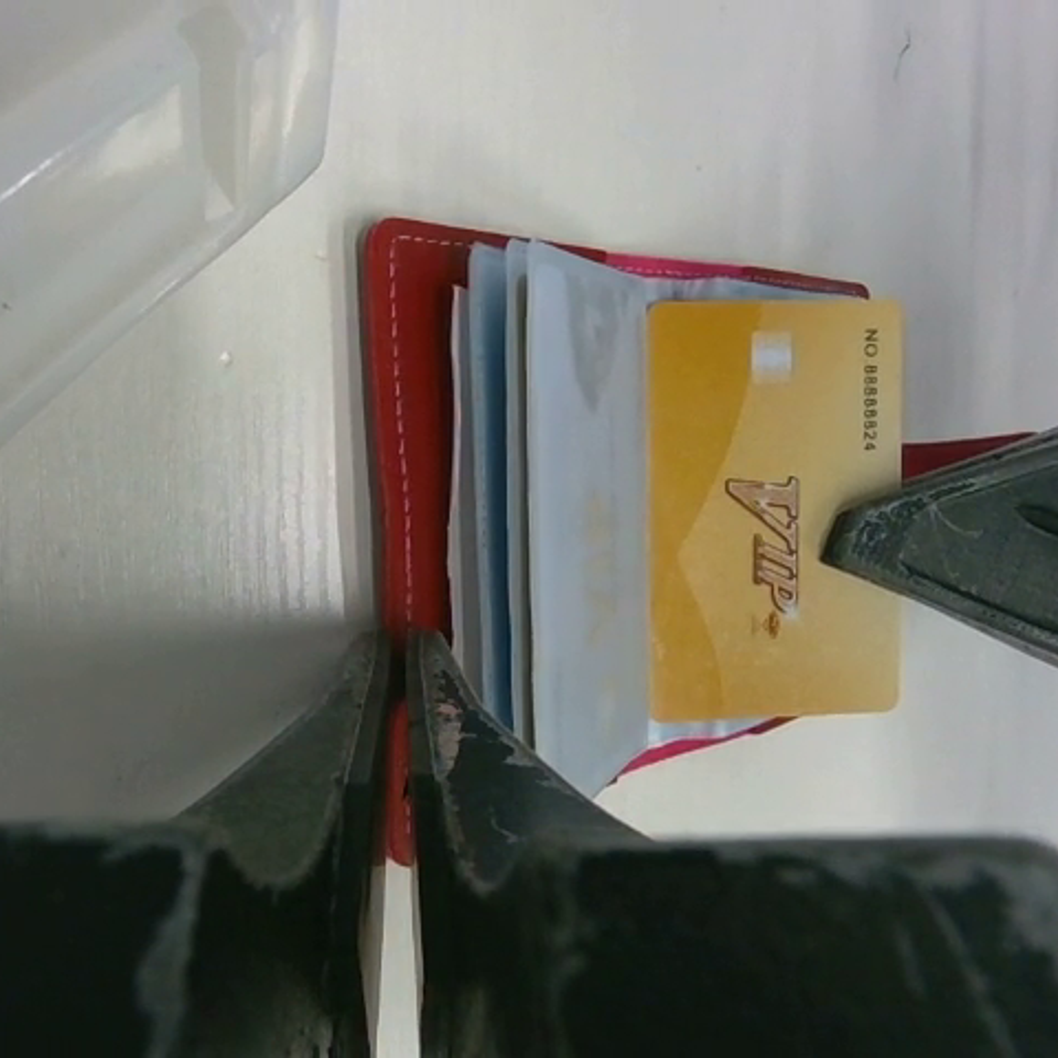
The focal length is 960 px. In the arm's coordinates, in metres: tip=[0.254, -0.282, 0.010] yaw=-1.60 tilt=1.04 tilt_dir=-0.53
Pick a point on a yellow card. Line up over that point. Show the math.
Yellow card: pixel (774, 373)
Going straight down, the gripper lands at: (382, 648)
Offset right in the picture ≈ 0.080 m
Offset up in the picture ≈ 0.047 m
Picture right, in the arm's axes = (cos(yaw), sin(yaw)) = (cos(-1.60), sin(-1.60)) = (-0.029, -1.000)
Picture up, in the arm's axes = (-sin(yaw), cos(yaw)) = (1.000, -0.029)
Move = offset right × picture right + offset up × picture up = 0.080 × (-0.029, -1.000) + 0.047 × (1.000, -0.029) = (0.045, -0.081) m
Goal = tip + move = (0.254, -0.282) + (0.045, -0.081) = (0.299, -0.363) m
Distance to move = √(0.045² + (-0.081)²) = 0.093 m
Already lined up (within 0.02 m)? 0.093 ≥ 0.02, so no
